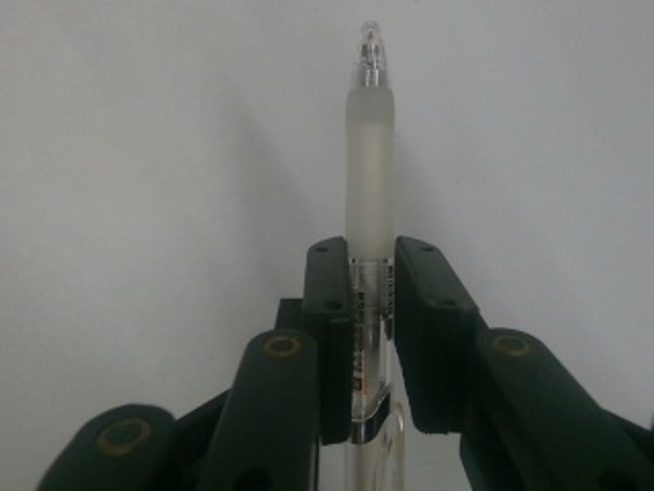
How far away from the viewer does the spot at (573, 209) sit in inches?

Roughly 6.9 in.

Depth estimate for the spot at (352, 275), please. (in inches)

Roughly 3.4 in.

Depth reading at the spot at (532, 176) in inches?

Roughly 6.7 in.

